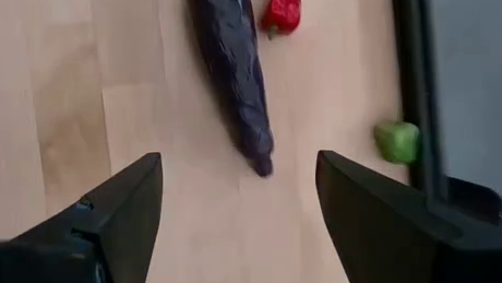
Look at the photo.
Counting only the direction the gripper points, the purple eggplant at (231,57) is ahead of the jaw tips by 137 millimetres.
